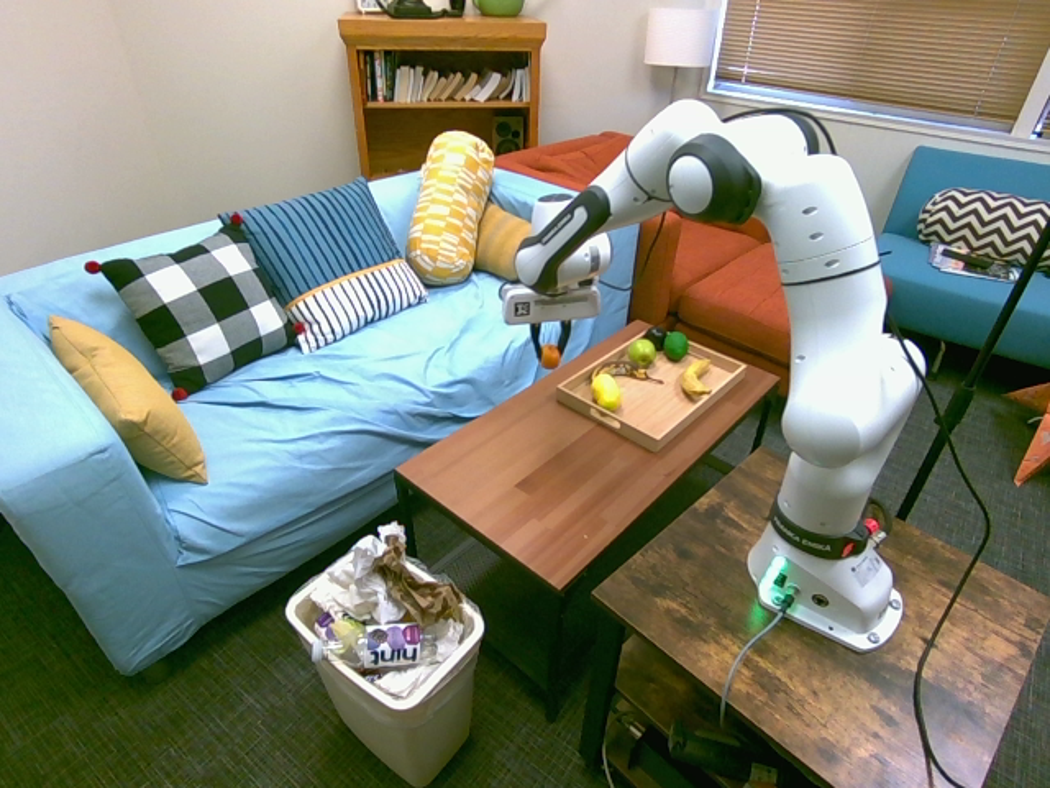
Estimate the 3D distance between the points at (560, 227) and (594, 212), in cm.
7.5
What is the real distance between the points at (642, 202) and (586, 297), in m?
0.369
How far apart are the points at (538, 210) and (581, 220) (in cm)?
19.8
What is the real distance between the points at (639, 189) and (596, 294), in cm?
37.5
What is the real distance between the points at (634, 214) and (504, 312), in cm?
39.1
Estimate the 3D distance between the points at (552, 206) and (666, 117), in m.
0.328
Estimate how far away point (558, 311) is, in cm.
130.8
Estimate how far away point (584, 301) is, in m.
1.309
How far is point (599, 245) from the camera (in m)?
1.138
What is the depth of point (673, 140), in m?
0.860
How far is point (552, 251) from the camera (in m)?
1.059
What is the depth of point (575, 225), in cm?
100.7
